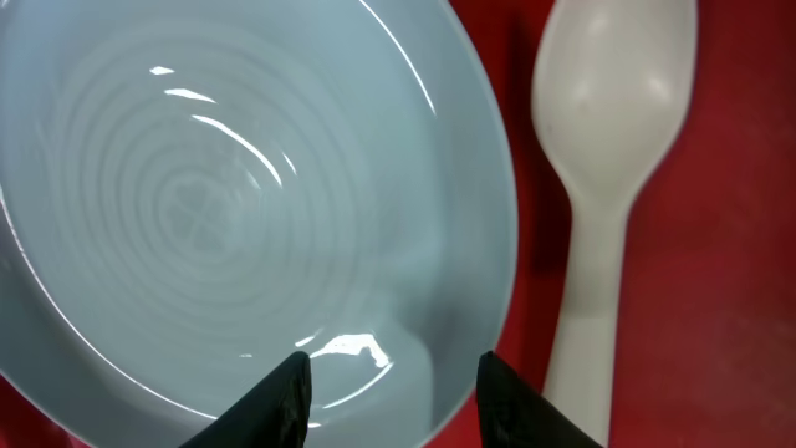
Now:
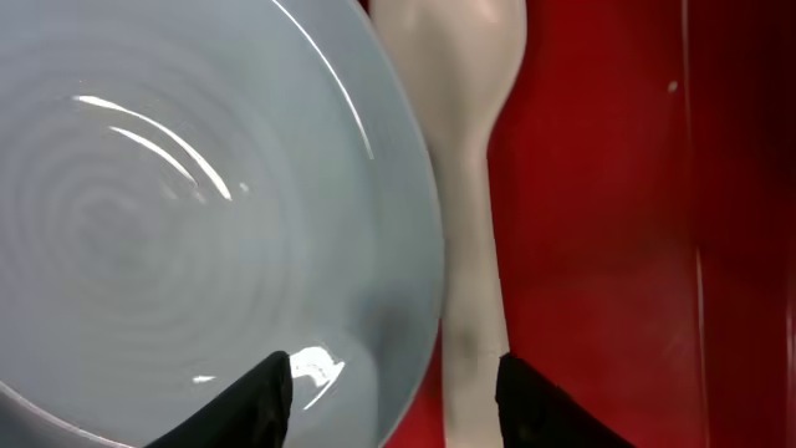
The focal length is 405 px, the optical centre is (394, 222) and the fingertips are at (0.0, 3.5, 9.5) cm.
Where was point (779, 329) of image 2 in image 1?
out of view
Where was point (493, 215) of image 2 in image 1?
[622, 273]
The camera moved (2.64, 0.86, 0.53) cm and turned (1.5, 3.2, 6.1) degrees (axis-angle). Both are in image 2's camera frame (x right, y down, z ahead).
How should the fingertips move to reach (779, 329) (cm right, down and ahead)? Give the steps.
In image 1: out of view, so can't triangulate
Estimated depth ≈ 9.8 cm
Right of the camera ≈ 9.5 cm
Down from the camera ≈ 2.6 cm
Offset = (right, down, depth) − fingertips = (9.5, 2.6, 9.8) − (0.0, 3.5, 9.5) = (9.5, -0.9, 0.3) cm
Between the fingers? no
